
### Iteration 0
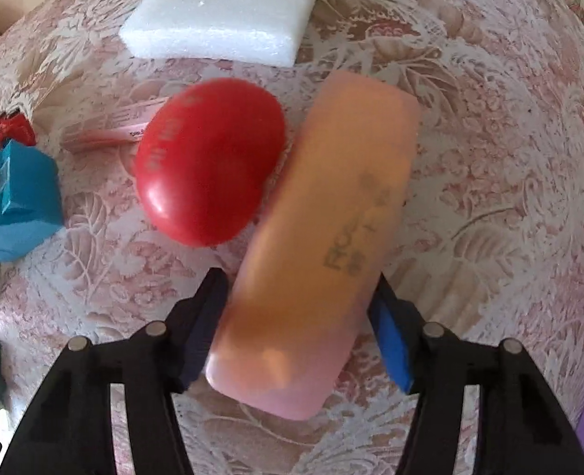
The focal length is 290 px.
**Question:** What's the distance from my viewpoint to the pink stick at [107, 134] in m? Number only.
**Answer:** 0.147

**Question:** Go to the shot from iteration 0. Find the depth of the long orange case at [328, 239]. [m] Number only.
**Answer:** 0.094

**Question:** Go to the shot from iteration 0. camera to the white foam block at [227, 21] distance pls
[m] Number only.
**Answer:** 0.130


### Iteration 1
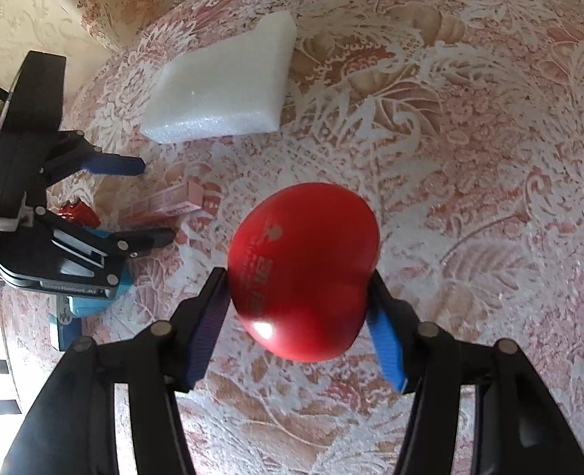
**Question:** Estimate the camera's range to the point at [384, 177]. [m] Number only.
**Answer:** 0.152

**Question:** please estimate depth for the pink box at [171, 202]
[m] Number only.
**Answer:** 0.183

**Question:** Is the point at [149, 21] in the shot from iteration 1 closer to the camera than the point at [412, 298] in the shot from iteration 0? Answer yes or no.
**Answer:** no

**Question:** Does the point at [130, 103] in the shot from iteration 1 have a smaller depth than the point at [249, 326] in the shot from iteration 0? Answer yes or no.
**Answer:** no

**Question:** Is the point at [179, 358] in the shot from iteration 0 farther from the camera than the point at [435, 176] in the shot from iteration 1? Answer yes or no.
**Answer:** no

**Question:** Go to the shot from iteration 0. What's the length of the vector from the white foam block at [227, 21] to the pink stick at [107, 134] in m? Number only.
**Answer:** 0.105

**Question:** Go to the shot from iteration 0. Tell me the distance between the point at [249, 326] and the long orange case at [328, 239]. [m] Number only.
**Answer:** 0.040

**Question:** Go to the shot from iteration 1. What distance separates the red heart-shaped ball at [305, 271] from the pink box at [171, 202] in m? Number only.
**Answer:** 0.133

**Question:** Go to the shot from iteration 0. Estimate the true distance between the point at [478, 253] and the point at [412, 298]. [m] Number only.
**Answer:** 0.050

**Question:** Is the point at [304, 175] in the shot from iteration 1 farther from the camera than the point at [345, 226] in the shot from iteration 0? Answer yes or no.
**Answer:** yes

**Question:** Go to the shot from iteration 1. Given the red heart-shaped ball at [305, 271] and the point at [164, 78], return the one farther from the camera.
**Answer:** point at [164, 78]

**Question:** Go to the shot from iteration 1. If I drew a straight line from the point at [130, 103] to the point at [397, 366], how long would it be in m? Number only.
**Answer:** 0.342

